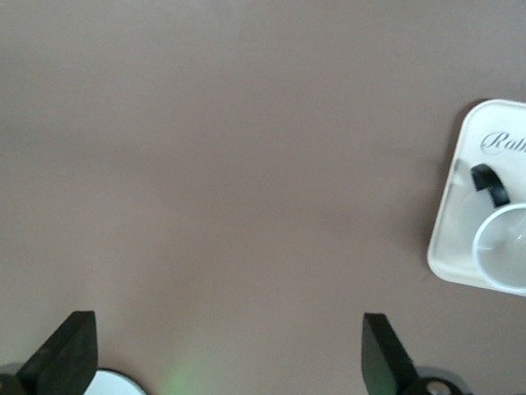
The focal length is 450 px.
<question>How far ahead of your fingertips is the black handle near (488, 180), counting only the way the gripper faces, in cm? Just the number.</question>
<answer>29.2</answer>
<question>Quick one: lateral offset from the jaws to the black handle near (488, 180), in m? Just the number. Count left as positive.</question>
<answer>-0.243</answer>
